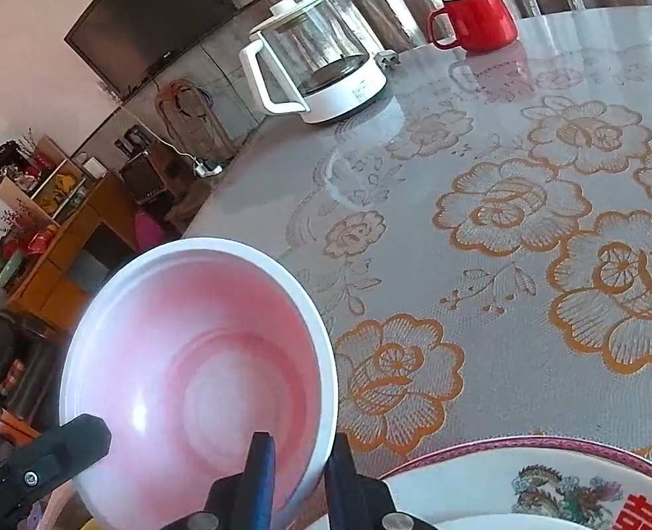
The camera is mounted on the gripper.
Judging by eye, the point at column 295, row 413 is 0.147 meters from the camera.
distance from the point at column 631, row 479 to the point at column 102, row 210 is roughly 3.003 meters
The point at column 378, row 453 lies at roughly 0.188 meters from the camera.
Between the point at column 631, row 479 and the point at column 237, row 398, the nearer to the camera turns out to be the point at column 631, row 479.
The camera sees the point at column 102, row 210 at a depth of 2.545 meters.
Of the point at column 511, row 92 and the point at column 441, row 354, the more distant from the viewpoint is the point at column 511, row 92.
